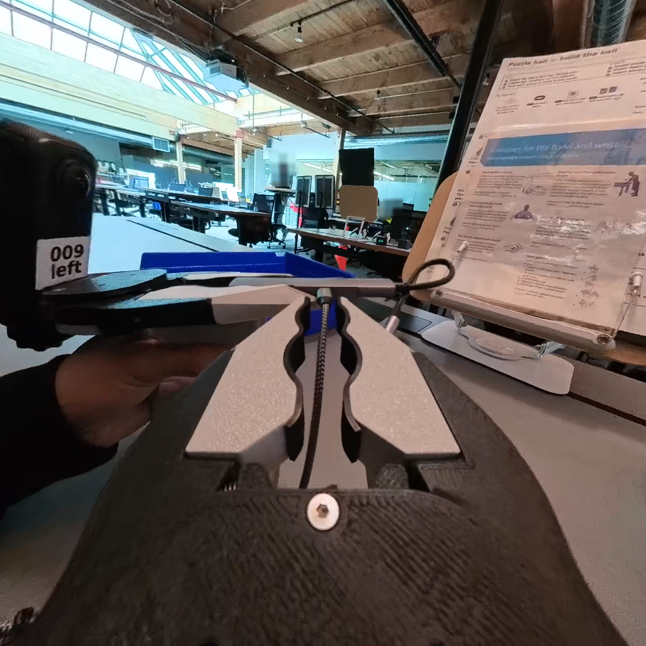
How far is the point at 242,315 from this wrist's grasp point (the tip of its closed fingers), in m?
0.046

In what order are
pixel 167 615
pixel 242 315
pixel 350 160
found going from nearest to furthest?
pixel 167 615 < pixel 242 315 < pixel 350 160

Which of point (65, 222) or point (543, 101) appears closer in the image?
point (65, 222)

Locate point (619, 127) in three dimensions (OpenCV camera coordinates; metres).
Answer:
(0.398, -0.262, 0.363)

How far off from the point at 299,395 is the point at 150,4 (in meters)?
6.266

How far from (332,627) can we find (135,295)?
0.554ft

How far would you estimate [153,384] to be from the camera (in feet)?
0.544

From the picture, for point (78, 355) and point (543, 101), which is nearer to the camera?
point (78, 355)

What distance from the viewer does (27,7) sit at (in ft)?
12.631

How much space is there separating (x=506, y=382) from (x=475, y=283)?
0.154 m

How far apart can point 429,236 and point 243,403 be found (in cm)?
46.4

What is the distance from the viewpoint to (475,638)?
0.037 m

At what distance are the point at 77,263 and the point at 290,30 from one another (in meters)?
6.210

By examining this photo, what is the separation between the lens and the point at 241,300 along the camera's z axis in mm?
149

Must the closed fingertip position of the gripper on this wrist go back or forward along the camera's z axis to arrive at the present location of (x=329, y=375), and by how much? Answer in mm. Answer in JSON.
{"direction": "forward", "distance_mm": 210}

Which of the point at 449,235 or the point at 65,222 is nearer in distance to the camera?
the point at 65,222

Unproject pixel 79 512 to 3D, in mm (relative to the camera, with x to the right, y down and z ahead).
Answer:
(-160, 125, 178)

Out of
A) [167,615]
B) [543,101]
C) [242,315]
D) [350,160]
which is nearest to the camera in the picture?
[167,615]

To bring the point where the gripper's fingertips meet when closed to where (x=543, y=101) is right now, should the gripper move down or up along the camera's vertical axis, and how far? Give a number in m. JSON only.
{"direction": "up", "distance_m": 0.334}

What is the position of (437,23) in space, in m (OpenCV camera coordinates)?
(1.484, -3.880, 3.510)

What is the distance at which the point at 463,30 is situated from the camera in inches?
152.45

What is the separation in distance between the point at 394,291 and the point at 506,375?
0.361 m

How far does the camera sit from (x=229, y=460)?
0.204 ft

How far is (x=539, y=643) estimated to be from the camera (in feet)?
0.120

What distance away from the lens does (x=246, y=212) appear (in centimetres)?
341.3

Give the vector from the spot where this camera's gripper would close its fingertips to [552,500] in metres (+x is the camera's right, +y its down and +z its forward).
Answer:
(0.195, 0.165, 0.077)

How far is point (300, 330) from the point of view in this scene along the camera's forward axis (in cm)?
10.5
